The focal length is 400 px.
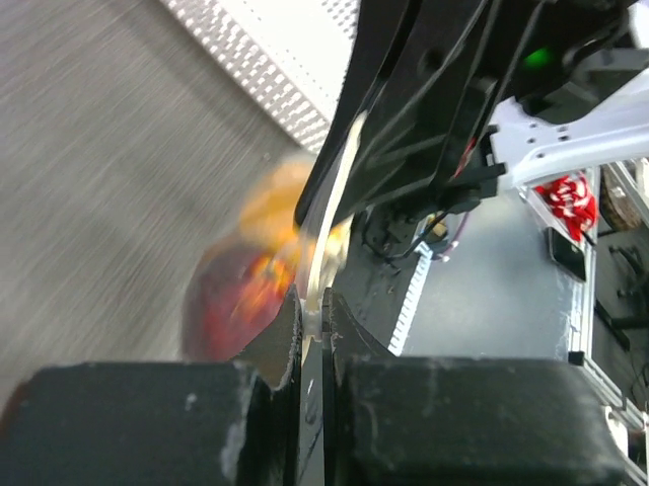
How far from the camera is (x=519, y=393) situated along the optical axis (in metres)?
0.032

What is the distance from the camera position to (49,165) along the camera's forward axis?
311mm

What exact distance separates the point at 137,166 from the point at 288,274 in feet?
0.779

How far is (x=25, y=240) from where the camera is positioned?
0.290 m

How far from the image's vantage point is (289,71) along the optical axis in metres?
0.373

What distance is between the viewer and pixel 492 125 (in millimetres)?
422

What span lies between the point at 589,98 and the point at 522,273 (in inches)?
19.82

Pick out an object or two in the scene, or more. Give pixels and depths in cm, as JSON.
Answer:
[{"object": "zip strip", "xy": [327, 225], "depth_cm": 14.9}]

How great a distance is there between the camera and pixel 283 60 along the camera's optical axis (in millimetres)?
370

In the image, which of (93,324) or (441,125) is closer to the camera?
(441,125)

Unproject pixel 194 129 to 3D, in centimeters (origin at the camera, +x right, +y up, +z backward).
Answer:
(-13.0, 11.5, -39.3)

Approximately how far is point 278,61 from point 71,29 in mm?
182

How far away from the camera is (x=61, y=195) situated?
12.21 inches

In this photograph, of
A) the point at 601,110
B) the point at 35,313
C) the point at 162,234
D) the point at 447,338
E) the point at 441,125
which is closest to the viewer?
the point at 441,125

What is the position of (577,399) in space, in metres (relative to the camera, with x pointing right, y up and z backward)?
(0.021, -0.013, -0.032)

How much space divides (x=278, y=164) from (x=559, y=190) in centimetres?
62.7

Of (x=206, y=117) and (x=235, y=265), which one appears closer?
(x=235, y=265)

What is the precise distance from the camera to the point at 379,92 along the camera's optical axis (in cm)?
15.5
